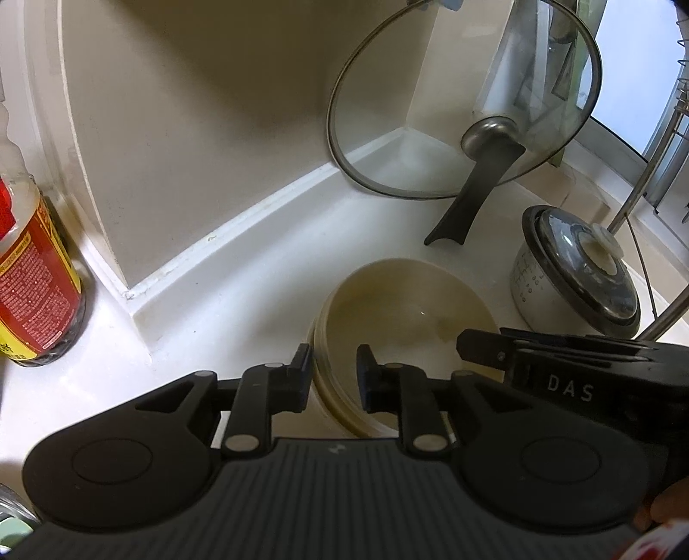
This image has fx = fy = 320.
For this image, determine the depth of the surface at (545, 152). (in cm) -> About 36.5 centimetres.
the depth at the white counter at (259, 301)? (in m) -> About 0.279 metres.
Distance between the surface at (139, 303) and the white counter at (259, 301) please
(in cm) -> About 11.0 centimetres.
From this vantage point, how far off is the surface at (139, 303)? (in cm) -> About 19.3 centimetres.
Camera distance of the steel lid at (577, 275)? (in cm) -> About 24.7 centimetres.
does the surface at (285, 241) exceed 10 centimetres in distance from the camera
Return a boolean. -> True
